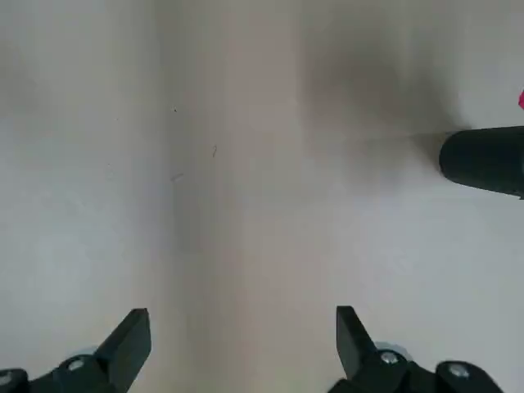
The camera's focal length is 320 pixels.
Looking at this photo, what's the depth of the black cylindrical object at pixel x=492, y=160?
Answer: 412 mm
